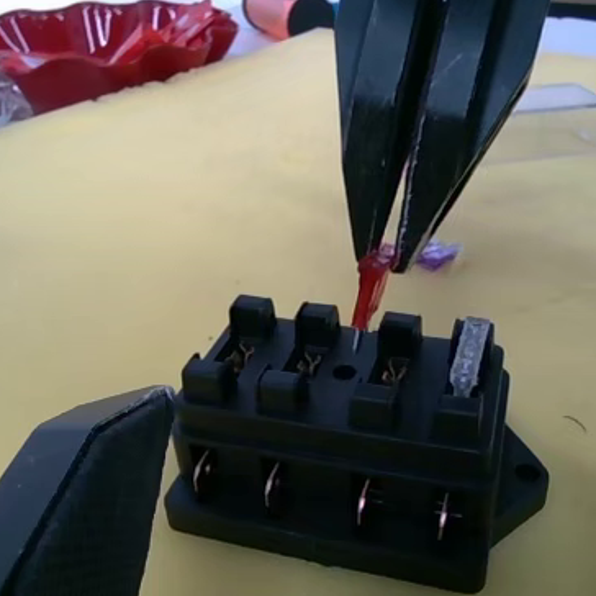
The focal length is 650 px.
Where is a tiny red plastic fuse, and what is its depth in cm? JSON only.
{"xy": [370, 292], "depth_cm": 13.7}
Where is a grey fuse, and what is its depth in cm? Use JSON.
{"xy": [467, 357], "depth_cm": 12.3}
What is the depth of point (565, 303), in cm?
20.4
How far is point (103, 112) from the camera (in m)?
0.42
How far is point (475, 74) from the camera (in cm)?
11.2
